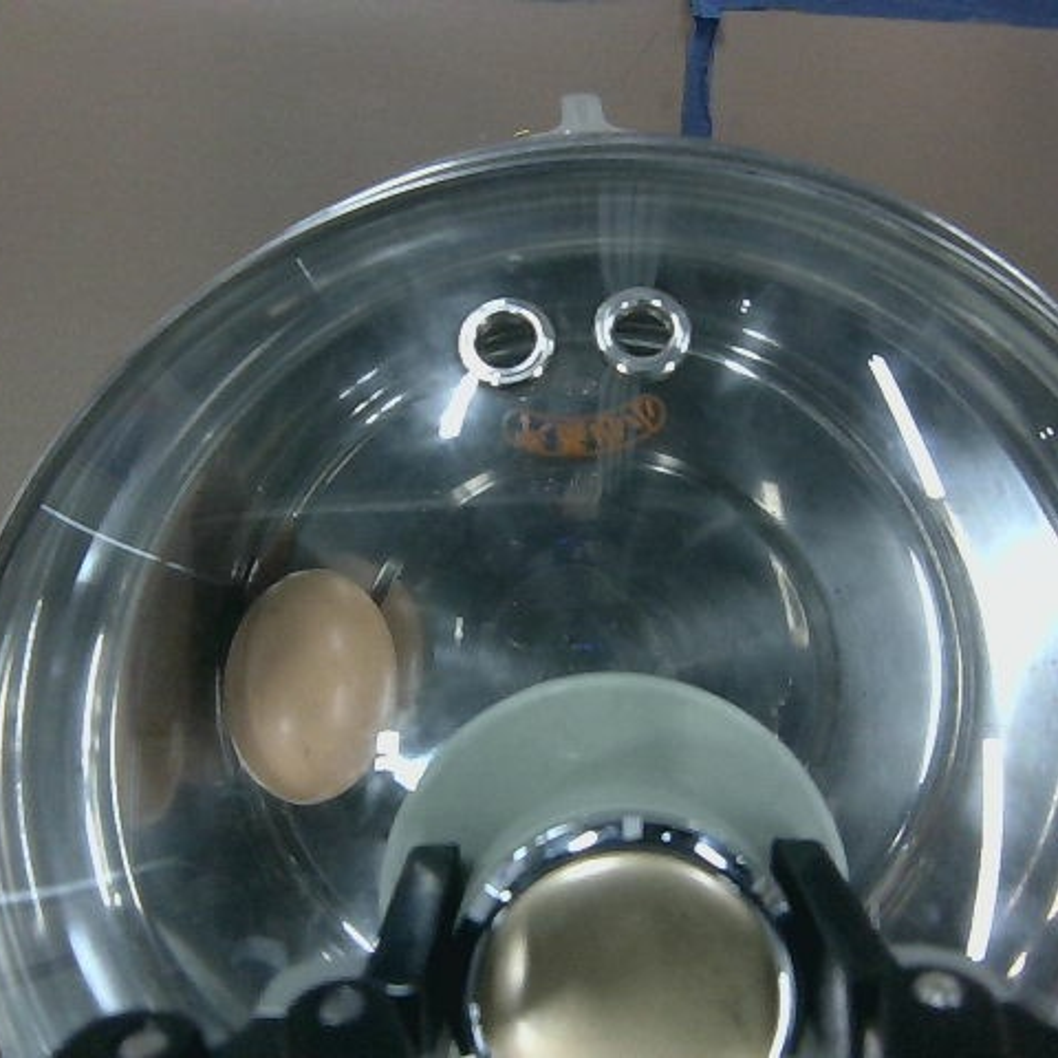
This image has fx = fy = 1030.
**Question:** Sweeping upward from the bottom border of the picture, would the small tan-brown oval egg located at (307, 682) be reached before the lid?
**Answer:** yes

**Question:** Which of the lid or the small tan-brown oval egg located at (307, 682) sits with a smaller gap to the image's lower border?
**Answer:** the small tan-brown oval egg

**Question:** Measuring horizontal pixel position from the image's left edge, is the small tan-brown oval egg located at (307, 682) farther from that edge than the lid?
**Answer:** no

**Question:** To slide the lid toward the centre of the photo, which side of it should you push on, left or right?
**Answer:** right

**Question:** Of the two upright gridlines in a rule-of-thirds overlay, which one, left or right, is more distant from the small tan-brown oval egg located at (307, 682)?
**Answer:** right

